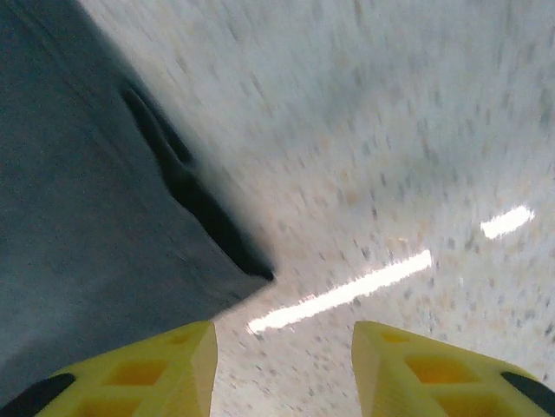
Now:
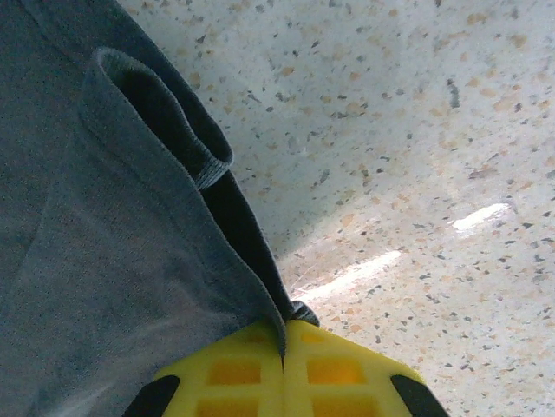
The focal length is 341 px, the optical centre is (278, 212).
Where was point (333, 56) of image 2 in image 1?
out of view
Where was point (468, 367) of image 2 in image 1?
[473, 246]
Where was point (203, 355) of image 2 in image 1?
on the gripper
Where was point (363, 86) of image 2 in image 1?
out of view
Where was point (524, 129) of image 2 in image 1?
out of view
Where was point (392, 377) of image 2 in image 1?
on the gripper
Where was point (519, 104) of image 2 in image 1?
out of view
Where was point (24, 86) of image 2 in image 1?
out of view
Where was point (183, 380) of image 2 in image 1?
on the gripper
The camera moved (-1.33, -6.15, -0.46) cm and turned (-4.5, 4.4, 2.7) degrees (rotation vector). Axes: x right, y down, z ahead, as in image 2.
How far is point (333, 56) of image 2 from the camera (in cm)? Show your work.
Match in image 1: out of view, so can't triangulate
Depth ≈ 9.2 cm
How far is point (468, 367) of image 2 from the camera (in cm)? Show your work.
Match in image 1: (473, 246)
Lens distortion: small
Without the rotation = (473, 246) rotated by (4.5, -4.4, -2.7) degrees = (440, 210)
Parallax in y = 210 - 367 = -157 px
Pixels from centre = 210 - 212 = -2 px
Depth = (focal length × move down - pixels from centre × move ahead) / parallax = (341 × (-6.15) - (-2) × (-0.46)) / (-157) = (-2097.15 - 0.92) / (-157) = -2098.07 / (-157) = 13.4 cm
